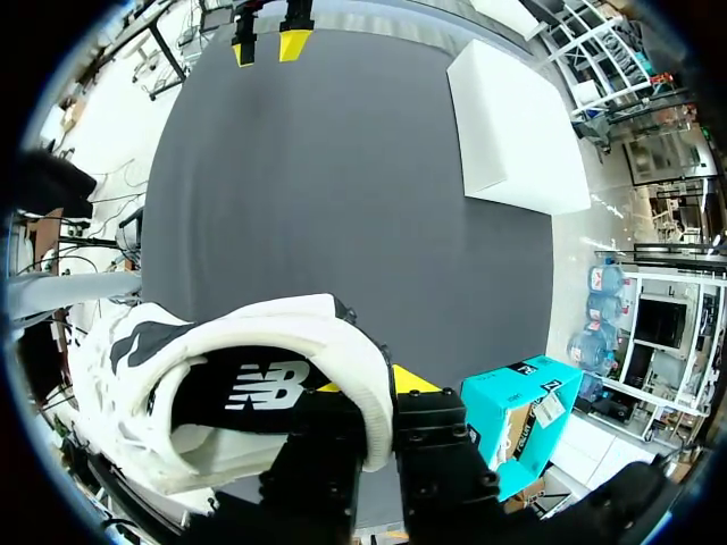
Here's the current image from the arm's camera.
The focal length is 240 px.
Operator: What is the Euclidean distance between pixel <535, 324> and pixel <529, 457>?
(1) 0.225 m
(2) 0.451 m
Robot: (2) 0.451 m
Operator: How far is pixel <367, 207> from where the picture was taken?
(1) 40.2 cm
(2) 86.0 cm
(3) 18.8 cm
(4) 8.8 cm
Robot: (1) 40.2 cm
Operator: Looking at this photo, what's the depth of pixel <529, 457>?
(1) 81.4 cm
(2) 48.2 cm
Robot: (2) 48.2 cm
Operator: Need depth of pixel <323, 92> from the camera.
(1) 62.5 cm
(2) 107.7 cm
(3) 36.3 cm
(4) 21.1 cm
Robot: (3) 36.3 cm
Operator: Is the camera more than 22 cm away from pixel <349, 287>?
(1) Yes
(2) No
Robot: (1) Yes
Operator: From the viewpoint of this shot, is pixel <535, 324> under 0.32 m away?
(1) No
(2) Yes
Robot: (1) No
